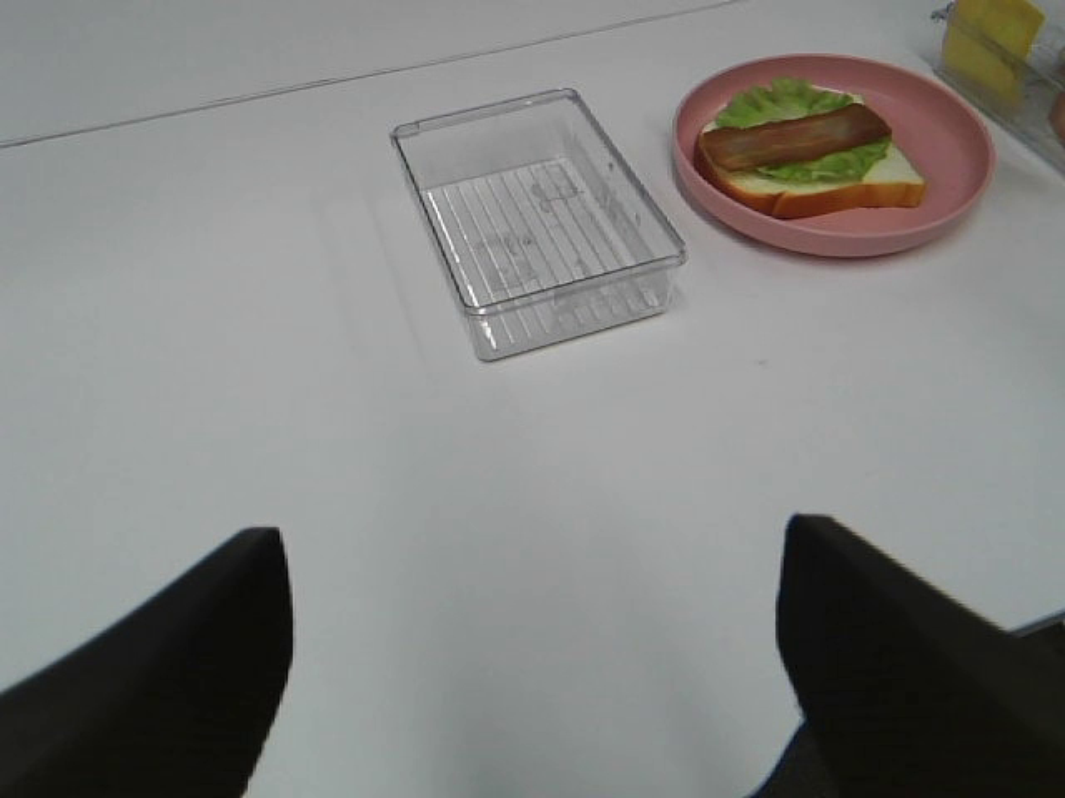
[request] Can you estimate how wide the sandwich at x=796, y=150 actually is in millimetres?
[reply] 131 millimeters
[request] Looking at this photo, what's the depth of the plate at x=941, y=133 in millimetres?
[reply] 582 millimeters
